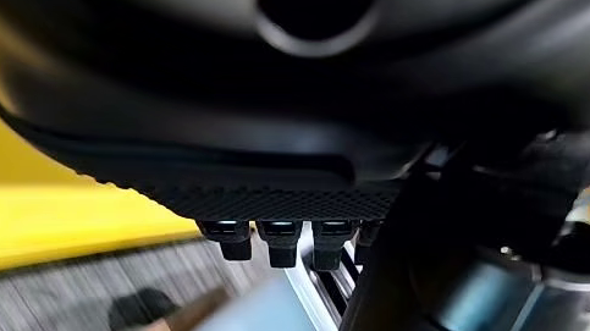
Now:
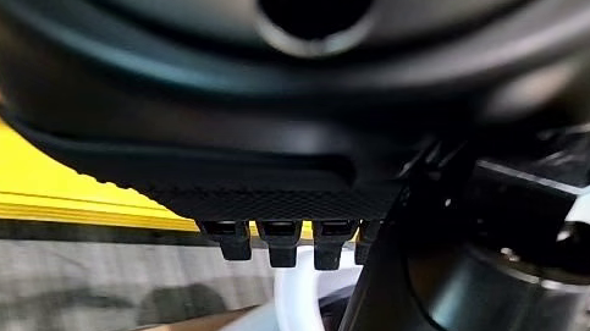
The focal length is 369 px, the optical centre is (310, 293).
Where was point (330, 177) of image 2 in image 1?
on the gripper
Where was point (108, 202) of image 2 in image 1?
[102, 233]
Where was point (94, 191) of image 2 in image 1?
[90, 227]
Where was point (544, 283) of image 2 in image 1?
on the gripper
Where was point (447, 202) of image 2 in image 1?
on the gripper
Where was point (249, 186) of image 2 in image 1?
on the gripper
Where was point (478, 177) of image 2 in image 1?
on the gripper
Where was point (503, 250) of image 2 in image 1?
on the gripper
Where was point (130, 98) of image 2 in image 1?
on the gripper
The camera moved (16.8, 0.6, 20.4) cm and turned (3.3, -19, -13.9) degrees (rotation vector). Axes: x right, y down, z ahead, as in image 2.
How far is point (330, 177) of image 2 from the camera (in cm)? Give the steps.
In image 1: it moves with the camera, so can't triangulate
Depth by eye ≈ 5.9 cm
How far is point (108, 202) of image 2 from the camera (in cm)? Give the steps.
In image 1: (102, 233)
Lens distortion: small
With the camera's turn undone = (102, 233) rotated by (-3.3, 19, 13.9) degrees = (257, 231)
Disparity in x = 257 − 108 = 149 px
Pixels from centre = 257 − 310 = -53 px
Depth = (focal length × move right − pixels from centre × move ahead) / disparity = (369 × 16.8 − (-53) × 20.4) / 149 = (6199.2 − (-1081.2)) / 149 = 7280.4 / 149 = 48.9 cm
